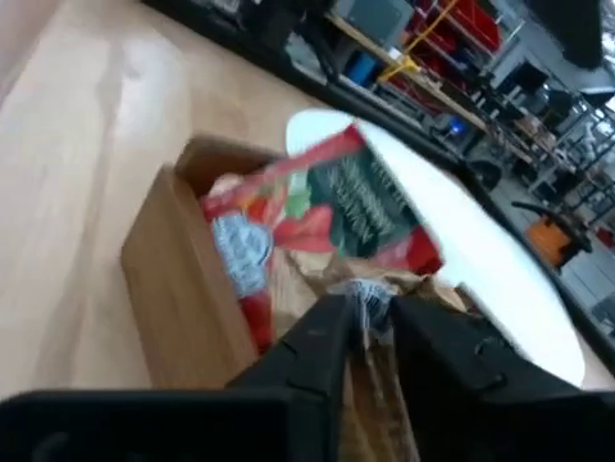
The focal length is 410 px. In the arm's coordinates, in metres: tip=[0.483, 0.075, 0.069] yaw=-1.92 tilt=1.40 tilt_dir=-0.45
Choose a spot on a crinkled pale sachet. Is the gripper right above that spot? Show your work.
Crinkled pale sachet: at (363, 298)
Spot straight below the gripper: (369, 302)
Gap right in the image ≈ -0.007 m
Gap up in the image ≈ -0.008 m
Image right, in the arm's axes = (cos(yaw), sin(yaw)) = (cos(-1.92), sin(-1.92)) = (-0.342, -0.940)
Image up, in the arm's axes = (-sin(yaw), cos(yaw)) = (0.940, -0.342)
Move = gap right × image right + gap up × image up = -0.007 × (-0.342, -0.940) + (-0.008) × (0.940, -0.342) = (-0.005, 0.009) m
Goal = tip + move = (0.483, 0.075) + (-0.005, 0.009) = (0.478, 0.084) m
Length of the move = √((-0.005)² + 0.009²) = 0.010 m
Lined up (within 0.02 m)? 0.010 < 0.02, so yes
